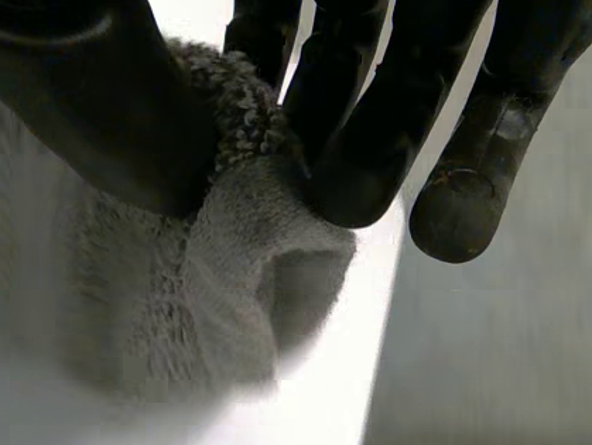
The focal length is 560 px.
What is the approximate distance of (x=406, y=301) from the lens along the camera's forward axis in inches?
30.44

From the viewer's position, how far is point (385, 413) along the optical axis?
0.875 m

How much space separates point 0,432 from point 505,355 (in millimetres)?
712

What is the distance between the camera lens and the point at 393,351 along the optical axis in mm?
818

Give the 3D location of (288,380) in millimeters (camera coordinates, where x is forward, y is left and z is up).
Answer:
(332, 4, -96)

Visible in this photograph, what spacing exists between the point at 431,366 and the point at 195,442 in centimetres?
62.0

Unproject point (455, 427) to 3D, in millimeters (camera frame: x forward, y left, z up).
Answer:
(849, -247, -318)

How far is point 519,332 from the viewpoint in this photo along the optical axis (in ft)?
2.451

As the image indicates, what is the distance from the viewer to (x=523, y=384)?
0.780m

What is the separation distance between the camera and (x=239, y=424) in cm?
28.2

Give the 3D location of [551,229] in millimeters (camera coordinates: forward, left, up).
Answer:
(676, -306, -9)

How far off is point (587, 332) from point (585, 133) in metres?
0.265

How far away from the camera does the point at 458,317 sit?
0.763m

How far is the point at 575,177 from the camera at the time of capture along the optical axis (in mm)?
644

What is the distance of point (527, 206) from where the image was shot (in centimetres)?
67.4

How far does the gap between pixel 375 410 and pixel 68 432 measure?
2.422 ft
